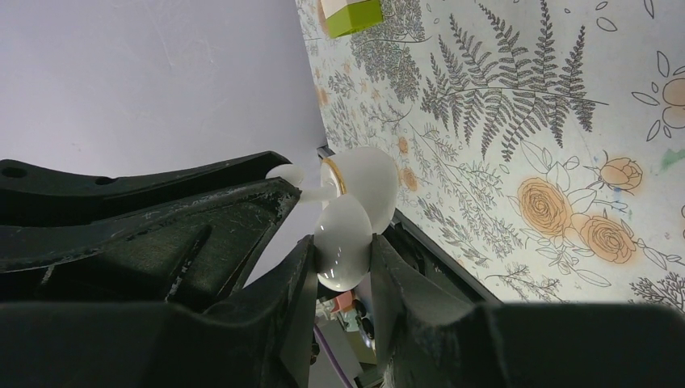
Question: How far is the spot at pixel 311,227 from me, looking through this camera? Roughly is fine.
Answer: Estimated at 84 cm.

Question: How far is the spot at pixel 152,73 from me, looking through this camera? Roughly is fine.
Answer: Estimated at 58 cm.

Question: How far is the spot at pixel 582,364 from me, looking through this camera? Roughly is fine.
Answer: Estimated at 3 cm.

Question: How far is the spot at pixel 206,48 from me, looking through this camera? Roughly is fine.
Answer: Estimated at 60 cm.

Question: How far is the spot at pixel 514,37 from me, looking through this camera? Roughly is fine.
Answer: Estimated at 19 cm.

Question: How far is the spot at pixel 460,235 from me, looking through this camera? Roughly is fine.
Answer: Estimated at 33 cm.

